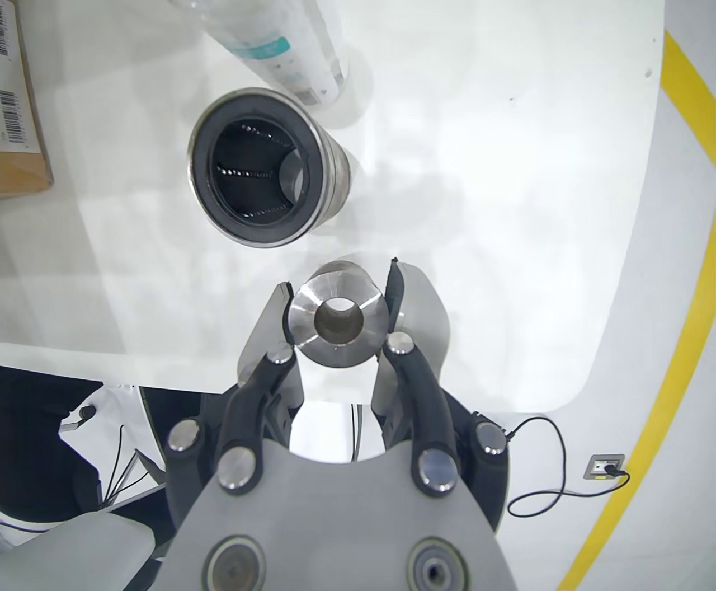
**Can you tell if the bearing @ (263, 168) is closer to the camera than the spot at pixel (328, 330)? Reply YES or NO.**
NO.

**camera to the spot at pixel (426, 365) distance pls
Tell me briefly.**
Looks like 3.3 inches.

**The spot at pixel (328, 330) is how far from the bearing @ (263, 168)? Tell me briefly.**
The distance is about 3.5 inches.

